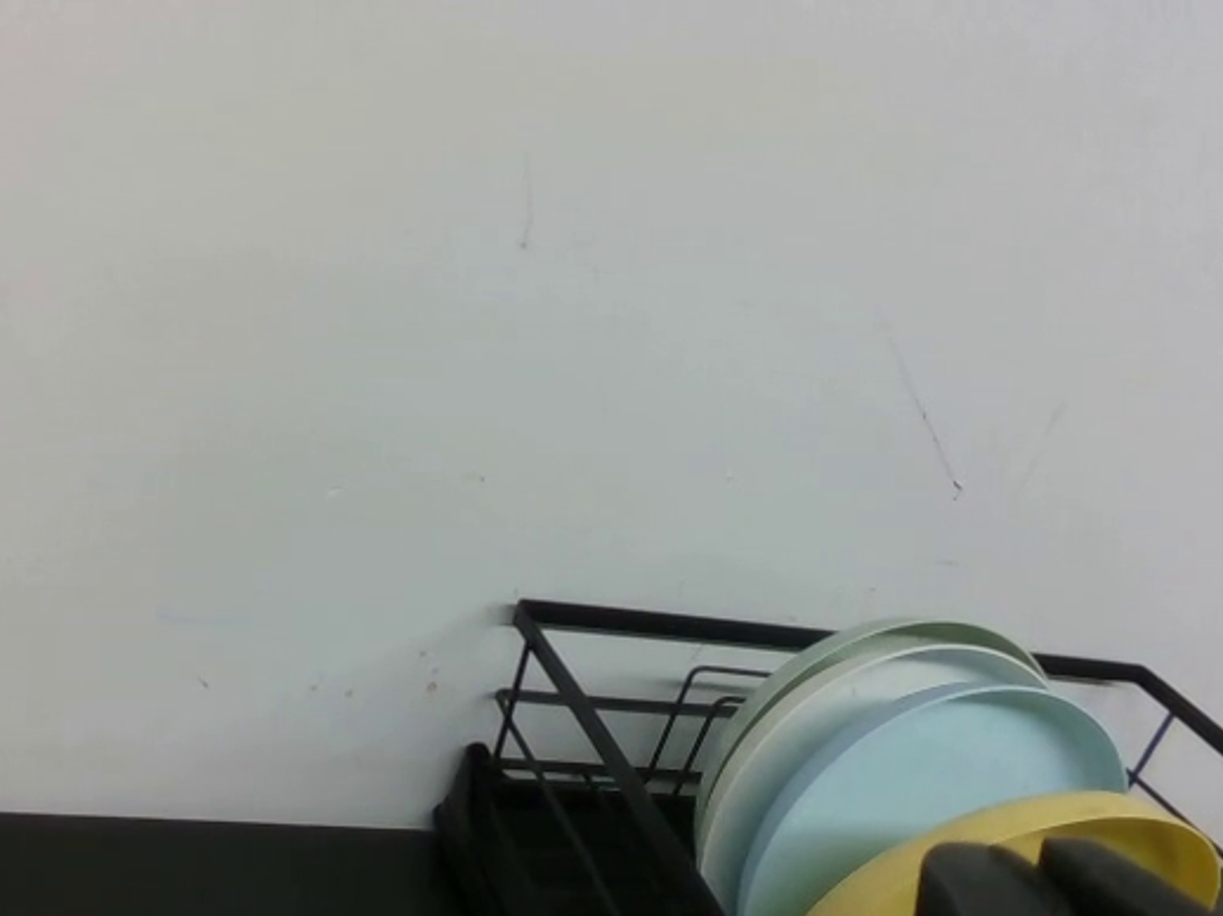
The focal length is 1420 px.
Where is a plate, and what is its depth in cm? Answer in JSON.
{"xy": [933, 756], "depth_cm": 61.6}
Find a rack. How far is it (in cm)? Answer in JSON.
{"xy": [530, 825], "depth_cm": 74.2}
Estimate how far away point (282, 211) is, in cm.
58.0
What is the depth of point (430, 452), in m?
0.652
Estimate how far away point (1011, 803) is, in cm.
54.0
